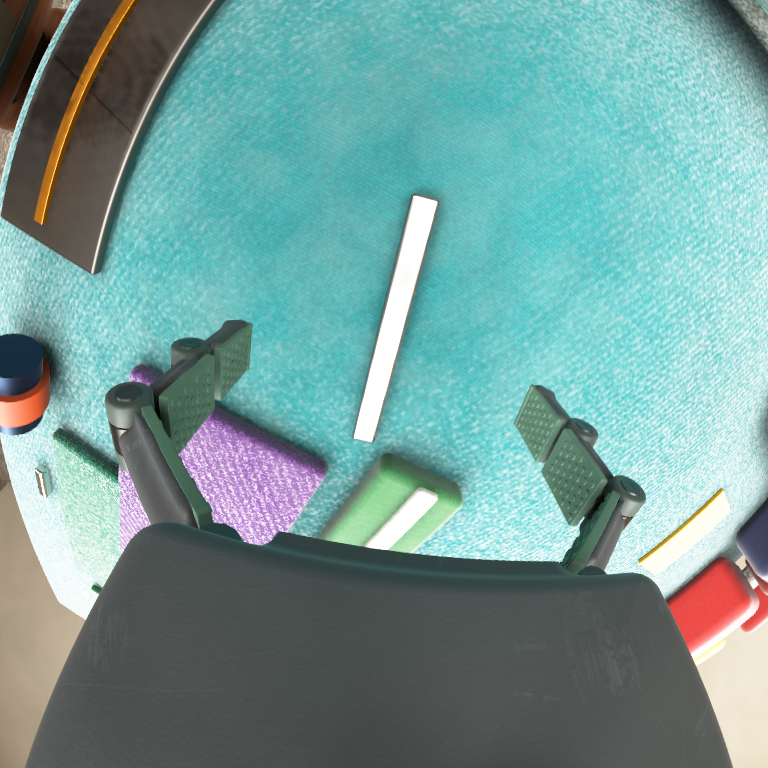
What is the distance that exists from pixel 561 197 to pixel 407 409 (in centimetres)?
18.7

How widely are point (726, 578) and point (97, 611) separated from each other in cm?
79.5

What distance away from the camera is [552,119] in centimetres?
16.9

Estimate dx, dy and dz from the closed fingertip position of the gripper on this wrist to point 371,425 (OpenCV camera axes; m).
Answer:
(-0.013, 0.034, 0.093)

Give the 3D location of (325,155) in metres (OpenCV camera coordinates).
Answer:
(-0.036, -0.139, 0.187)

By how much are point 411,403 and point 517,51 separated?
0.26 m

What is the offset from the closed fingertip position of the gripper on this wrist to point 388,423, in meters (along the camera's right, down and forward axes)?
(0.000, 0.034, 0.102)

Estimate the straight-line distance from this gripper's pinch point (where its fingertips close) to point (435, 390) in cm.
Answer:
9.5

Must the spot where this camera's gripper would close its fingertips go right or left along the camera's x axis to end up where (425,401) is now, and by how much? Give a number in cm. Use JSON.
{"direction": "right", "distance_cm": 2.7}

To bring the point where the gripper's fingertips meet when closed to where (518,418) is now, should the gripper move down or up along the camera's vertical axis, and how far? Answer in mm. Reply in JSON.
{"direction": "down", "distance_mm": 22}

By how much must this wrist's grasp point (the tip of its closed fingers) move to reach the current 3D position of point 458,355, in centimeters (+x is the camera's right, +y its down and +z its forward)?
(4.8, -1.6, 7.6)

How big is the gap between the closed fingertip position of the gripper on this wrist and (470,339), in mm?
94

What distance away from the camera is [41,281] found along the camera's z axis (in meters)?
0.21

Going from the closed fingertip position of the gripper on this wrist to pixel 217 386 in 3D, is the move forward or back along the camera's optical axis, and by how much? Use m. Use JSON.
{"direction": "back", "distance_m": 0.035}

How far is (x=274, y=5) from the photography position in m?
0.13

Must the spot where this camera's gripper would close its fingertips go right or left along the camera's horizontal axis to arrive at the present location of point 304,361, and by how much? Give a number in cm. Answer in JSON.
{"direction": "left", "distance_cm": 6.0}

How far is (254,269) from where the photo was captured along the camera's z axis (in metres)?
0.22

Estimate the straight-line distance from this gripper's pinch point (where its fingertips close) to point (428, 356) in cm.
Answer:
8.3

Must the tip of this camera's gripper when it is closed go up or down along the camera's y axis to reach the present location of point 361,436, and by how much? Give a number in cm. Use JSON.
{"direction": "down", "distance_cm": 4.3}

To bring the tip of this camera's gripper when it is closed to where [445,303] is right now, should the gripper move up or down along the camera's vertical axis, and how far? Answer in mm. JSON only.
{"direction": "up", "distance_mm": 49}
